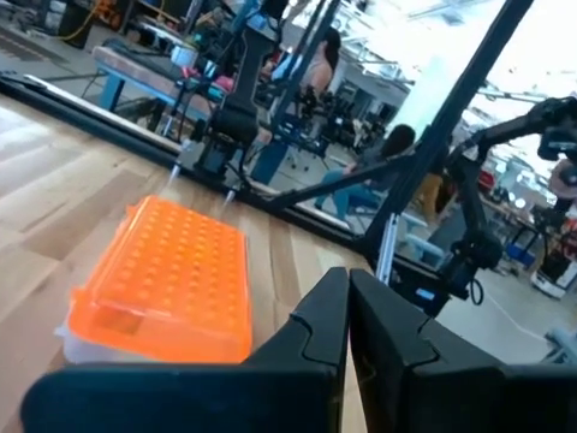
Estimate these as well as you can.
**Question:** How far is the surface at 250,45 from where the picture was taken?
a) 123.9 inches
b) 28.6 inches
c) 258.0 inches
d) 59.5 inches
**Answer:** b

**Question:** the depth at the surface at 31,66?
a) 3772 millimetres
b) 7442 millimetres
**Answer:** a

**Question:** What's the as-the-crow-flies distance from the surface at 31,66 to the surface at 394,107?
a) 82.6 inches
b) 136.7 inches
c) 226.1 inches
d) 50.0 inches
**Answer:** b

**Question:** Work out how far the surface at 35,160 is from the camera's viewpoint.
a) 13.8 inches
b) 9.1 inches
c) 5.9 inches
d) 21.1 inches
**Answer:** d

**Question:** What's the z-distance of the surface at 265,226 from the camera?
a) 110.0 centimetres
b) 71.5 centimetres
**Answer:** b

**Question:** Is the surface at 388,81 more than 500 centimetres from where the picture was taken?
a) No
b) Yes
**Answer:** a

